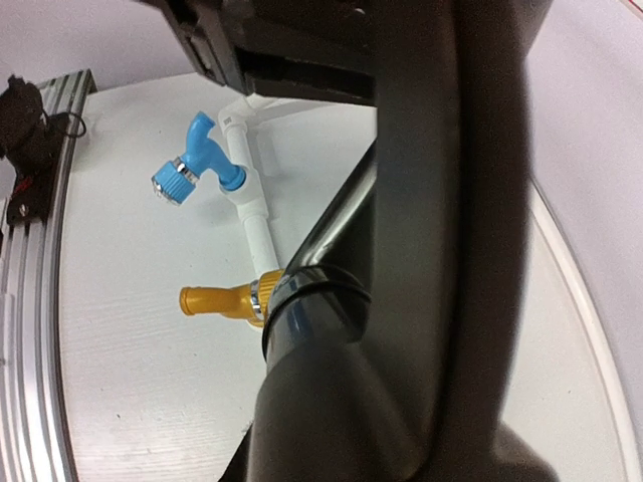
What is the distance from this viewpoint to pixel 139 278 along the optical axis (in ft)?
1.16

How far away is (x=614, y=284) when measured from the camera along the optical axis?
0.40 metres

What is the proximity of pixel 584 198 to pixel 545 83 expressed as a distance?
0.20 meters

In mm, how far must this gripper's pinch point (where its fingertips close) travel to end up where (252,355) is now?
258

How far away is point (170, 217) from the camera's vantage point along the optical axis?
1.286ft

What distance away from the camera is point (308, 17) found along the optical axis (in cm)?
6.6

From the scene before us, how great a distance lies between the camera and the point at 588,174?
1.378 feet

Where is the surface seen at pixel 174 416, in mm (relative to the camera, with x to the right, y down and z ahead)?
(-139, 174, 296)

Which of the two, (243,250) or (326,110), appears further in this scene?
(326,110)

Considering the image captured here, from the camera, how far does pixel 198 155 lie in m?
0.29

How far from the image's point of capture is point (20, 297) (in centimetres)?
30.7

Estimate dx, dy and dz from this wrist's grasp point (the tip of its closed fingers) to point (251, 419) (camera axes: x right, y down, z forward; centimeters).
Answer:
(-6.4, 12.3, 21.2)

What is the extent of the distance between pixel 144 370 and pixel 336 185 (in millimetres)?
318

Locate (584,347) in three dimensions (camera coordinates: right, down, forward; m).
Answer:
(0.392, 0.154, 0.380)

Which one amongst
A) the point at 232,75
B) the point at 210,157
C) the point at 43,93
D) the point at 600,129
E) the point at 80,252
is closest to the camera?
the point at 232,75

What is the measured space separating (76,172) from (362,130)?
423 mm

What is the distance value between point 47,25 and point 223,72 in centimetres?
53.2

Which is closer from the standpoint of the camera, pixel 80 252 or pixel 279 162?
pixel 80 252

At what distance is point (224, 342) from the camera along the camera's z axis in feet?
1.10

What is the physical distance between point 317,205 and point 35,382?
0.40 meters

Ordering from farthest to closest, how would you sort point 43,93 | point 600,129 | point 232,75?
point 43,93 → point 600,129 → point 232,75

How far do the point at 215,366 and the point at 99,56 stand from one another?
0.51 metres

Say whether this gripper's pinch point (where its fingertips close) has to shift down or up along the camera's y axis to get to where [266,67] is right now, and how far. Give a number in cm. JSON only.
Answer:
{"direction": "up", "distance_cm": 10.3}

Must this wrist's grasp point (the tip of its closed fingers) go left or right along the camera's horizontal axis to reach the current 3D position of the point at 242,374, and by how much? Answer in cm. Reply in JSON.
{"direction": "left", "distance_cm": 7.4}

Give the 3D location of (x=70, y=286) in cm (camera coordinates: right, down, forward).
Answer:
(-28.6, 5.3, 33.6)

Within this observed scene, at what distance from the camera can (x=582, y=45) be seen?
1.183 feet

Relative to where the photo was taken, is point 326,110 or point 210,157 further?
point 326,110
